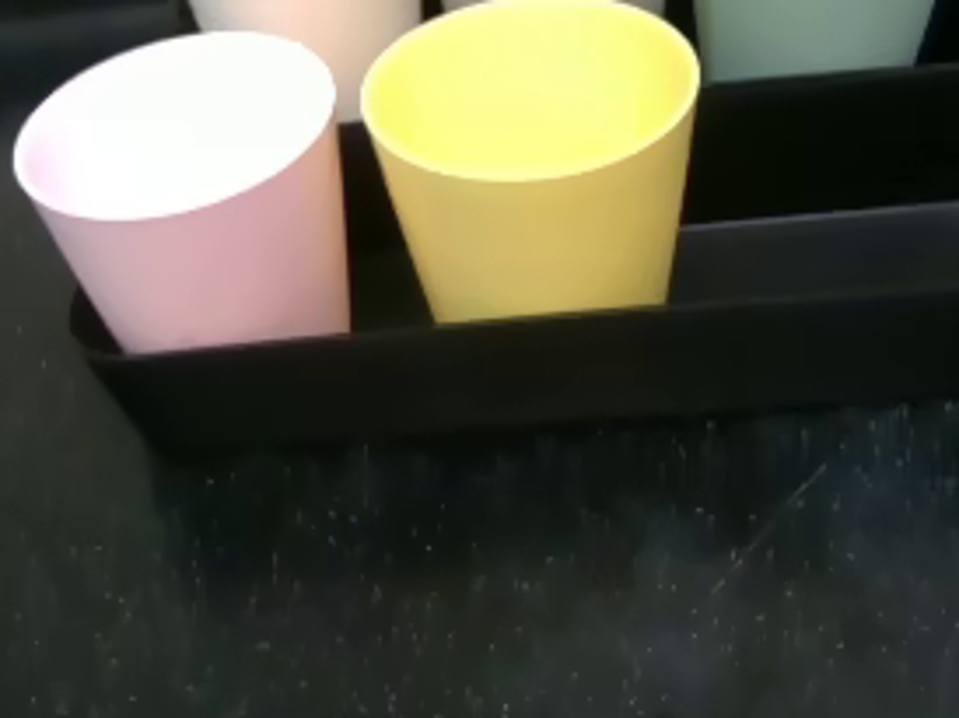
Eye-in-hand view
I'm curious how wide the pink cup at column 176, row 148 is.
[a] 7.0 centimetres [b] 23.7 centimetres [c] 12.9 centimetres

a

